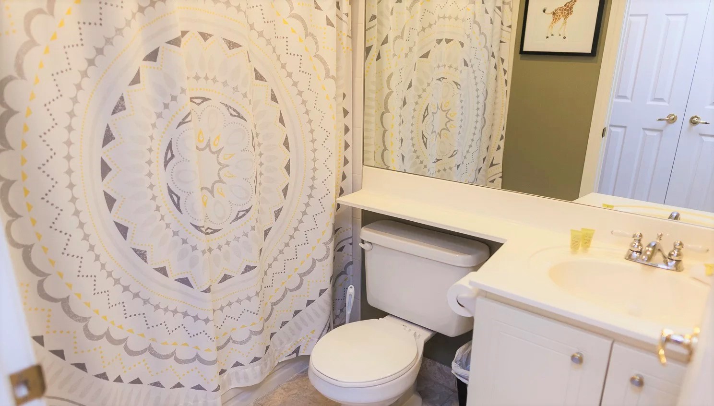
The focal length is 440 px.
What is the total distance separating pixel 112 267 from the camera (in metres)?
1.30

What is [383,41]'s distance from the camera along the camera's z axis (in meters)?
1.80

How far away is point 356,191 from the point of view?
1980 millimetres

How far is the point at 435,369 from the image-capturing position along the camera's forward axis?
1966 millimetres

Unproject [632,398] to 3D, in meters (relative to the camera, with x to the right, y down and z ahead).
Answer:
(0.64, 0.46, 1.03)

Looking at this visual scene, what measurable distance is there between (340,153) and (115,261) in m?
0.97

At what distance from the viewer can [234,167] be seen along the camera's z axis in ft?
4.97

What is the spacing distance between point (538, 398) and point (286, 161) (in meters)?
1.15

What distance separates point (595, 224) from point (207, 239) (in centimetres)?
128

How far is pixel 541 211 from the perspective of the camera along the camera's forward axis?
59.8 inches

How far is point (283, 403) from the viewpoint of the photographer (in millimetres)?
1889

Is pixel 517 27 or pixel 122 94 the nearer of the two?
pixel 122 94

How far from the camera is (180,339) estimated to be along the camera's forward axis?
1489 mm

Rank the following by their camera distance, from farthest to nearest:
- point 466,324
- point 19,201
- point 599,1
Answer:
point 466,324, point 599,1, point 19,201

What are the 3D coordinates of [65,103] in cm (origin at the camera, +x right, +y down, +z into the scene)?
(-75, -26, 114)

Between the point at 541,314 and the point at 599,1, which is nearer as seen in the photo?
the point at 541,314

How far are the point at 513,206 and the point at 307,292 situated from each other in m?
0.92

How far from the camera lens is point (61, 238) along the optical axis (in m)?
1.19

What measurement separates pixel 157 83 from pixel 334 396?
112cm

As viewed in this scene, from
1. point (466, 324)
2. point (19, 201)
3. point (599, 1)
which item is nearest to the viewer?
point (19, 201)

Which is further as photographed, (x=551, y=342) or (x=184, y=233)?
(x=184, y=233)

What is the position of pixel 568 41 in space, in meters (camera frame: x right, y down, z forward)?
(0.69, -0.52, 1.43)

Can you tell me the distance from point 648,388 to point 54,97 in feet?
5.22
